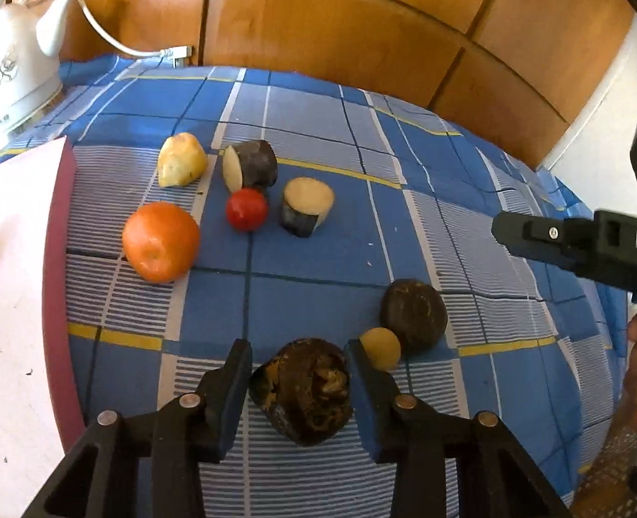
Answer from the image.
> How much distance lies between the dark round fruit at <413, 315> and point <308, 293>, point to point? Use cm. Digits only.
6.2
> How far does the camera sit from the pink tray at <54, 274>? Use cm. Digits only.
9.6
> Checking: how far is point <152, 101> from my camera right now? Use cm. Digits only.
22.6
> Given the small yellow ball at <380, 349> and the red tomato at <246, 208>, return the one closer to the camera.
small yellow ball
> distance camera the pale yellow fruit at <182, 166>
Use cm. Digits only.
16.5
